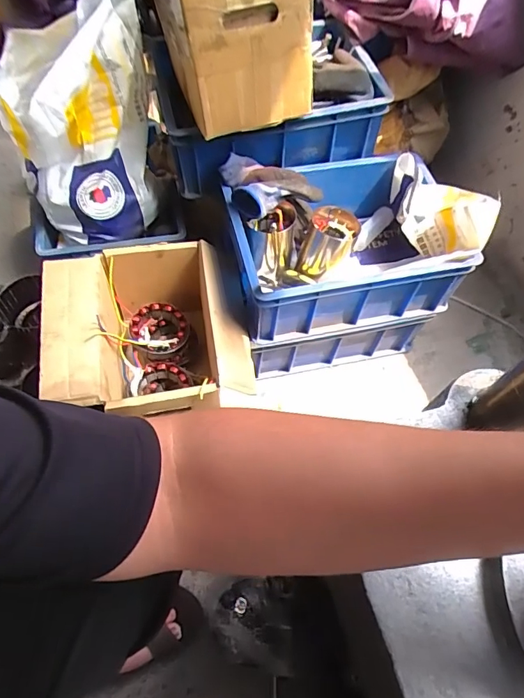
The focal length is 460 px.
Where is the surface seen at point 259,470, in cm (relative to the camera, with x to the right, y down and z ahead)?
(-0.2, 7.1, 26.6)

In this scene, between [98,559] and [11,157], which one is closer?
[98,559]

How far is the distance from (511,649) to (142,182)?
850mm

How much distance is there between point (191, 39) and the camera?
652 mm

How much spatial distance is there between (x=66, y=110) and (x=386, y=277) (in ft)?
1.853

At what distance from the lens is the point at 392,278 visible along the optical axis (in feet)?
2.512

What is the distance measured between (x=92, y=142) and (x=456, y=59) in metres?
0.754

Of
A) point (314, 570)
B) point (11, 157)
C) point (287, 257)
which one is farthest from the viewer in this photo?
point (11, 157)

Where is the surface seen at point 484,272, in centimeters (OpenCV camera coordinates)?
(55.2, -18.9, 116.1)

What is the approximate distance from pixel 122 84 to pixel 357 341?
2.033 ft

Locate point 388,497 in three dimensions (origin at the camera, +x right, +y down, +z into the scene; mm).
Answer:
(67, 79, 246)

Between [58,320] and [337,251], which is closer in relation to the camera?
[58,320]

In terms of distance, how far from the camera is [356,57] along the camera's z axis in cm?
88.5

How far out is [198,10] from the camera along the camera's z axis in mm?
642

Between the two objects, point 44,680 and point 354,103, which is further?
point 354,103

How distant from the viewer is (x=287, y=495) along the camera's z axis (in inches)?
10.17

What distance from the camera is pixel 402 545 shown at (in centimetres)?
26.0

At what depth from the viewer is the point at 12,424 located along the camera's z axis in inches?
9.40

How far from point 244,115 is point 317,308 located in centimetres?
33.0

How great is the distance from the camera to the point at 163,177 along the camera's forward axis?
103.6 cm

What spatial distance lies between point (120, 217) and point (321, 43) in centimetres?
52.9

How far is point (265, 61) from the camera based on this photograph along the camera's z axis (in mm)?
688

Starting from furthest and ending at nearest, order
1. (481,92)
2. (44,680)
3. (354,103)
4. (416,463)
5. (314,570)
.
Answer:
(481,92) → (354,103) → (44,680) → (314,570) → (416,463)
